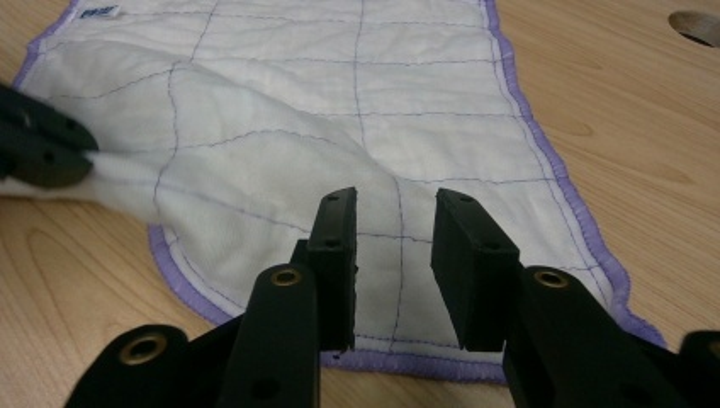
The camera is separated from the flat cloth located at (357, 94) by 209 millimeters.
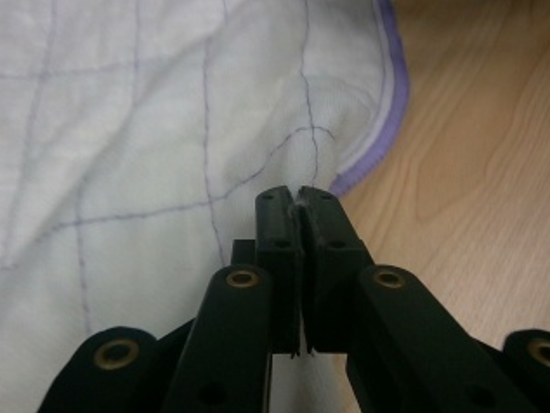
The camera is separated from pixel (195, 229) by 117 millimeters.
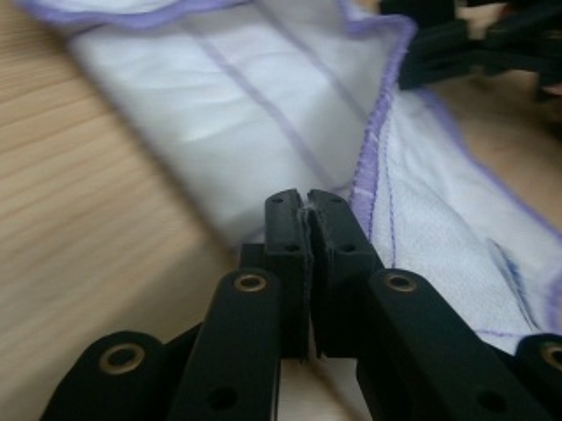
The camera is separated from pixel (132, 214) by 114 millimeters.
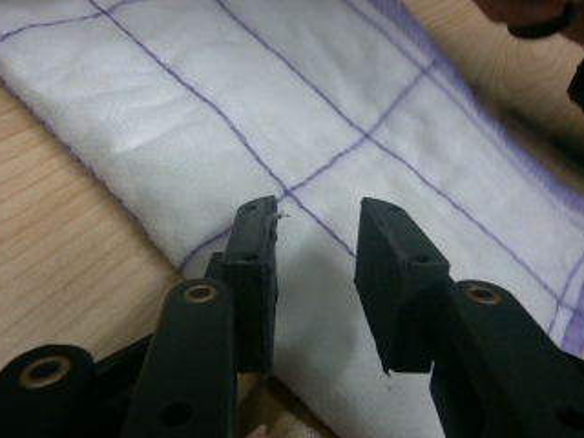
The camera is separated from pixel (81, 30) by 139 millimeters.
